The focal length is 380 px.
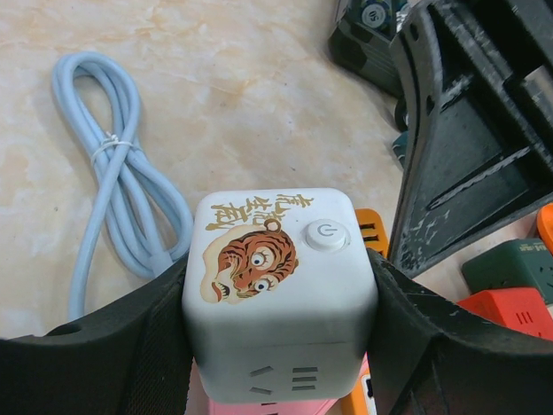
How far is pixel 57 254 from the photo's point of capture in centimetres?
21.5

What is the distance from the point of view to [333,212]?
5.15 inches

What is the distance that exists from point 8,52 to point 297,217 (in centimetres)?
26.8

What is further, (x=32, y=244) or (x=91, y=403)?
(x=32, y=244)

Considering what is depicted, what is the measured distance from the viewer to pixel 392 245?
186mm

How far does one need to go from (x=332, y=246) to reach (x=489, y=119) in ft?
0.344

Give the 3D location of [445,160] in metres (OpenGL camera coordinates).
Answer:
(0.076, 0.021, -0.171)

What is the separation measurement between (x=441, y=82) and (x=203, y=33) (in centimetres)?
28.8

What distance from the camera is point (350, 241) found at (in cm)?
12.0

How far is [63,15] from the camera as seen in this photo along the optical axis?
0.313 meters

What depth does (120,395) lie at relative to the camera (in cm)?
7.1

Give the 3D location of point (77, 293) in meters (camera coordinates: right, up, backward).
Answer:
(-0.099, -0.043, -0.192)

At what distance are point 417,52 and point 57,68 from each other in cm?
22.4

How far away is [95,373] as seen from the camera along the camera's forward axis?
61mm

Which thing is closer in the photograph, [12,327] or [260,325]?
[260,325]

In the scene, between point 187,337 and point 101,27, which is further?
point 101,27

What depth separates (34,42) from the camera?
0.286 m

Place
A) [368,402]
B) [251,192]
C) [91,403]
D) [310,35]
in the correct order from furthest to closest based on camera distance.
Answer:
[310,35], [368,402], [251,192], [91,403]

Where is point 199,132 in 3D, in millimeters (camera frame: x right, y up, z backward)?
(-62, 60, -309)

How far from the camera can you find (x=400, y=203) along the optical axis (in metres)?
0.185

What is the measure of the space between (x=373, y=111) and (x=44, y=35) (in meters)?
0.324

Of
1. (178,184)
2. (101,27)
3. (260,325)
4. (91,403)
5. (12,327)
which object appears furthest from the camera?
(101,27)

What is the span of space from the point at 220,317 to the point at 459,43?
142 mm
